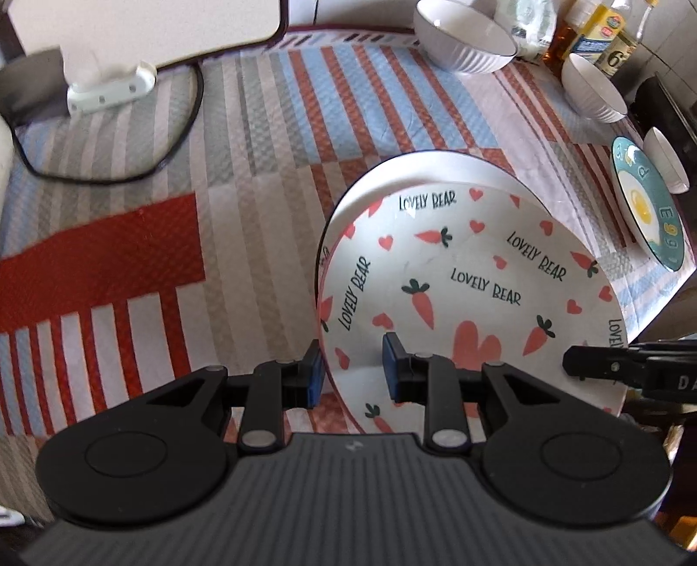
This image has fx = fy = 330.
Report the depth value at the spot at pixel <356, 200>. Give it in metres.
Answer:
~0.187 m
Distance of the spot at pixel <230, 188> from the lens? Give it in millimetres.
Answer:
~221 mm
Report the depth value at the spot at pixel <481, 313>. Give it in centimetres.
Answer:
~18.8 cm
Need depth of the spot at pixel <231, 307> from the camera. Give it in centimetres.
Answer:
~19.9 cm
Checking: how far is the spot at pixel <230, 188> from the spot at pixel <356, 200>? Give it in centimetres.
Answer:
~9.9 cm
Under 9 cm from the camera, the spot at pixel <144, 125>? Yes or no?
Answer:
no
